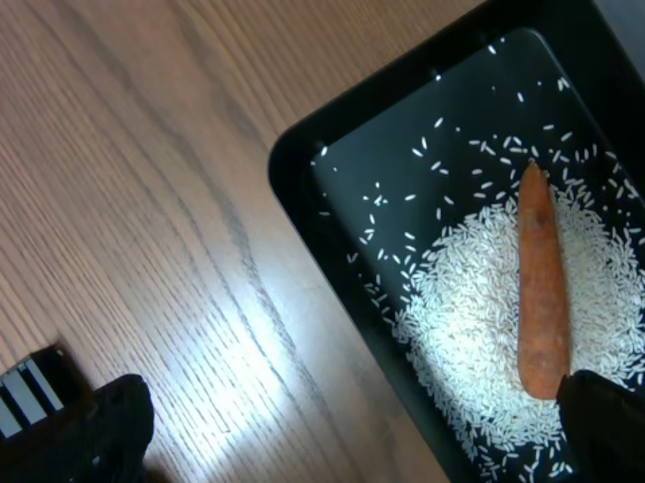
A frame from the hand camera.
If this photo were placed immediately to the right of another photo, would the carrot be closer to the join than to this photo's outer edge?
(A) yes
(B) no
(B) no
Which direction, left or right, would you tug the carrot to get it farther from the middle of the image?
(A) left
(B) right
(B) right
